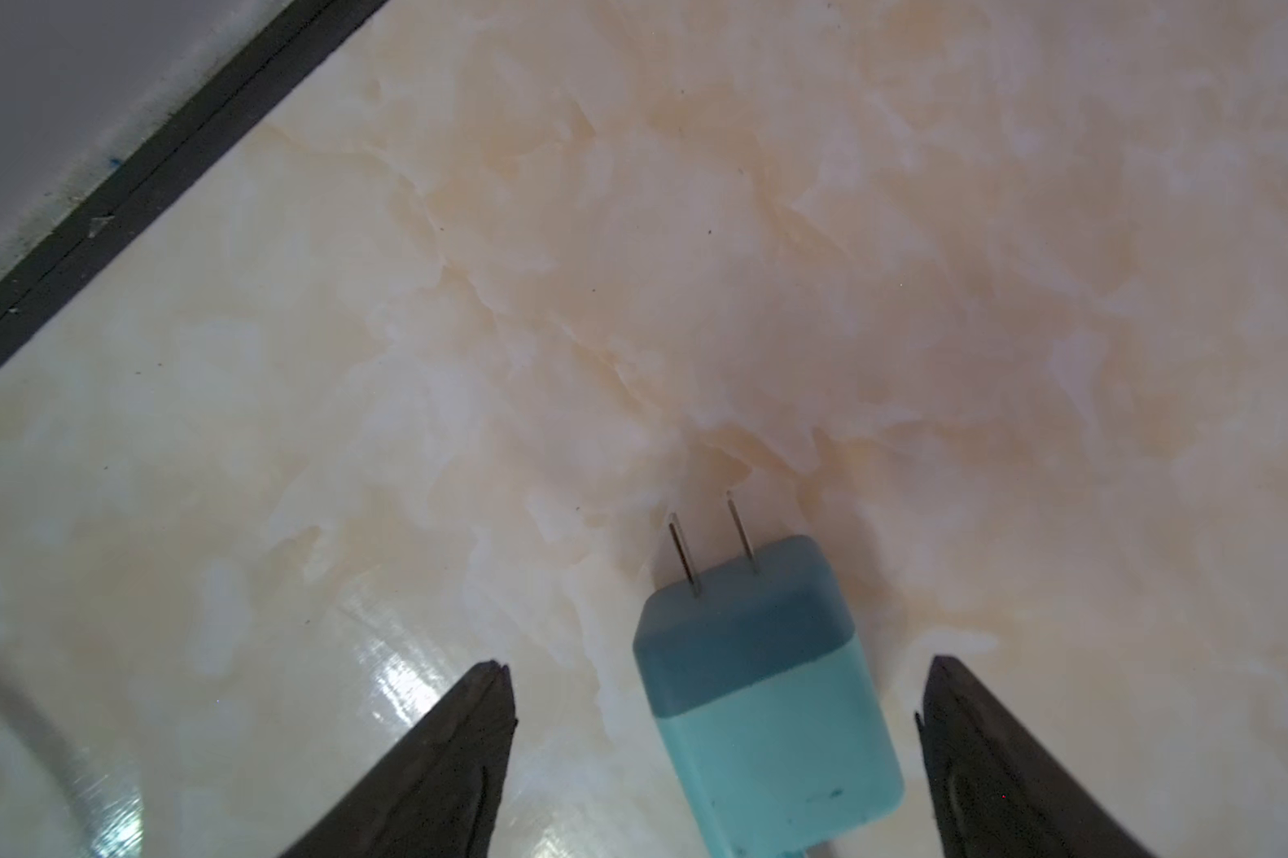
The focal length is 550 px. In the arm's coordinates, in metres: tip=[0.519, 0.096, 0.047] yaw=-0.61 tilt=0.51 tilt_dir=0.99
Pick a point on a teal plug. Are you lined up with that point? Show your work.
Teal plug: pixel (765, 705)
Where the gripper would land: (706, 667)
Offset right in the image ≈ 0.012 m
Offset up in the image ≈ -0.007 m
Image right, in the arm's axes = (cos(yaw), sin(yaw)) = (cos(-0.61), sin(-0.61)) = (0.820, -0.573)
Image up, in the arm's axes = (-sin(yaw), cos(yaw)) = (0.573, 0.820)
Move = offset right × image right + offset up × image up = 0.012 × (0.820, -0.573) + (-0.007) × (0.573, 0.820) = (0.006, -0.013) m
Target = tip + move = (0.519, 0.096) + (0.006, -0.013) = (0.525, 0.083) m
Distance to move = √(0.006² + (-0.013)²) = 0.014 m
Lined up (within 0.02 m)? 0.014 < 0.02, so yes
